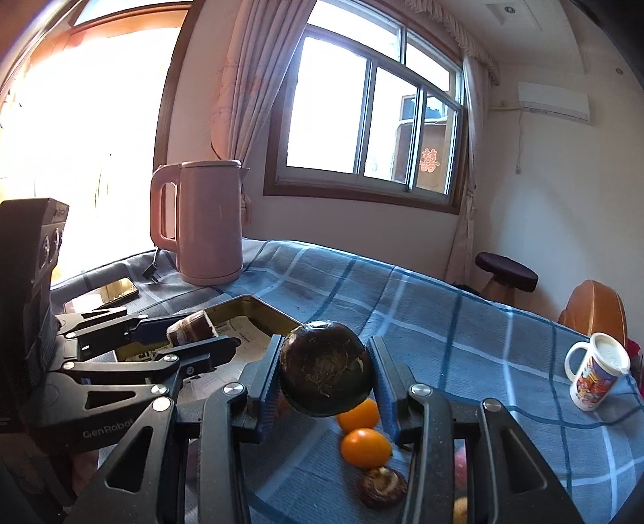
<question>What's the 3D distance the spot at pixel (366, 218) to the dark round fruit at pixel (326, 369), in millimetres? Leave out the unit.</question>
<answer>1503</answer>
<question>Tell which is farther away: the spot at pixel (325, 210) or the dark round fruit at pixel (326, 369).</question>
<answer>spot at pixel (325, 210)</answer>
<question>Tell me which of the spot at pixel (258, 215) and the spot at pixel (211, 318) is more distant from the lens.</question>
<answer>spot at pixel (258, 215)</answer>
<question>From the camera, how far is the spot at pixel (263, 283), in millimetres? Leave out the unit.</question>
<answer>444</answer>
<question>How far away from the viewer does the spot at pixel (366, 218) sit, in millimetres? Leave out the unit.</question>
<answer>1514</answer>
<question>Work out how far the spot at pixel (135, 325) is from the camera's viewpoint. Report lengths in millimetres. Leave out the unit.</question>
<answer>135</answer>
